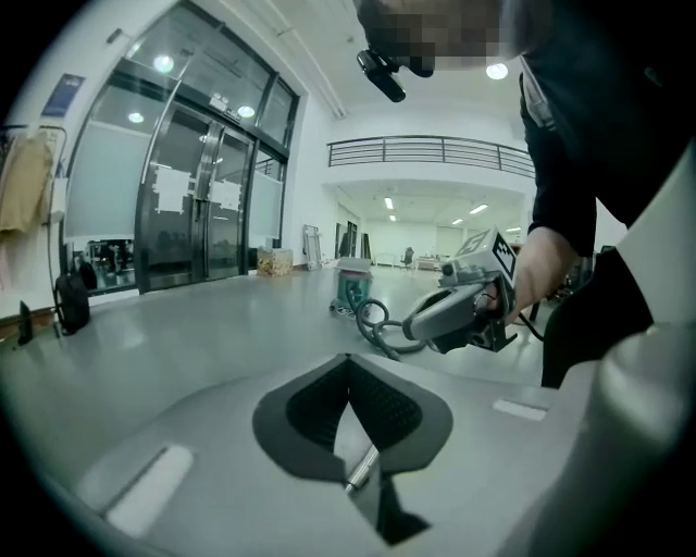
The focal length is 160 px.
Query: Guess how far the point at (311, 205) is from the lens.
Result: around 3.869 m
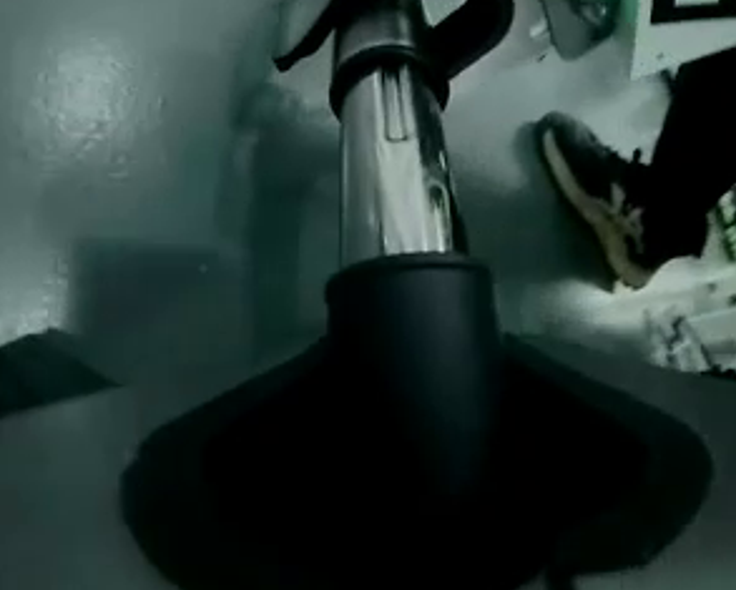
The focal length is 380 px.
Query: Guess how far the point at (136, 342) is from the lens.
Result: around 0.180 m
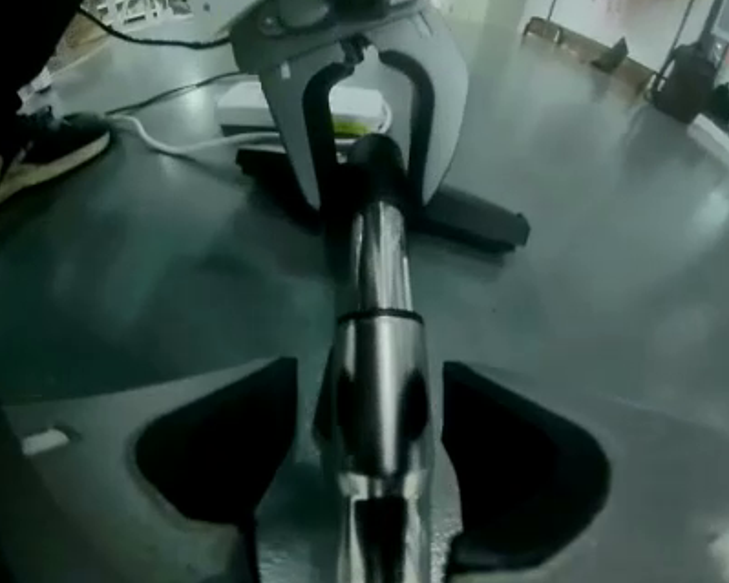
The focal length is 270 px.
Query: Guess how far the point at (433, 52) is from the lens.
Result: around 0.114 m
